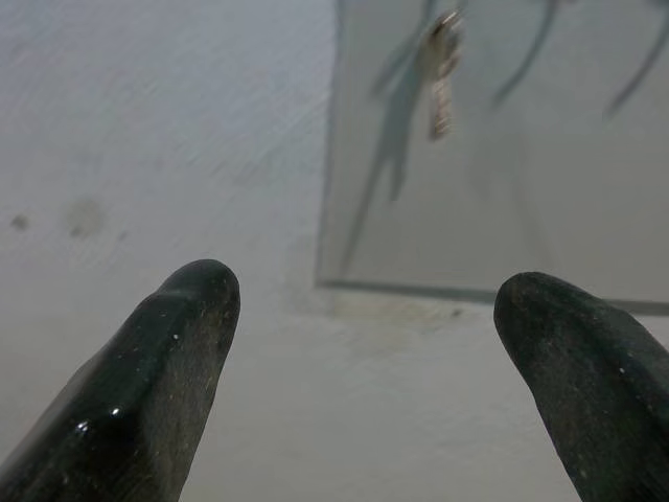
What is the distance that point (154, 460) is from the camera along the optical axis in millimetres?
62

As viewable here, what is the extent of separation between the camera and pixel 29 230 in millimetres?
252

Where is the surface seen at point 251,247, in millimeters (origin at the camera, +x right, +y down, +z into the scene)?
(-52, -2, 256)

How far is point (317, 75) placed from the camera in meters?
0.221

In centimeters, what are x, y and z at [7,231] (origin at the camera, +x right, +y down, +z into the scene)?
(-19.7, -1.1, 25.2)

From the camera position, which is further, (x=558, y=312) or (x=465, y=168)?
(x=465, y=168)

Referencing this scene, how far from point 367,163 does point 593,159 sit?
12.5 cm

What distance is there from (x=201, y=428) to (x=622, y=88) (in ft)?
0.827

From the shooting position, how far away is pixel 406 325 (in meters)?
0.276

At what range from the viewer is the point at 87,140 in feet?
0.767

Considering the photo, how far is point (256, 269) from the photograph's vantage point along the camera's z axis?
0.857ft

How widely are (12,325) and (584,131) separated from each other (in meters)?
0.365

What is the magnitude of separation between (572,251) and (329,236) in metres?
0.145

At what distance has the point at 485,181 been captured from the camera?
23.8 centimetres

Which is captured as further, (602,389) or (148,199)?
(148,199)

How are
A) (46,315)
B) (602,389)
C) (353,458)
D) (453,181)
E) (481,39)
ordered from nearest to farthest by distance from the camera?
1. (602,389)
2. (481,39)
3. (453,181)
4. (46,315)
5. (353,458)

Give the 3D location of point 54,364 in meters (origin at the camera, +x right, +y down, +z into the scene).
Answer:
(-0.192, 0.077, 0.286)

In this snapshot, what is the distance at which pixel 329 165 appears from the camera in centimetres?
23.8

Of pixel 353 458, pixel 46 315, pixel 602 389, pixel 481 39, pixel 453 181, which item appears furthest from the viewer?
pixel 353 458

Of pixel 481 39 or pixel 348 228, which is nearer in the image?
pixel 481 39

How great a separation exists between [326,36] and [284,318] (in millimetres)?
165

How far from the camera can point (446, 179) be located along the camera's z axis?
23.9 cm
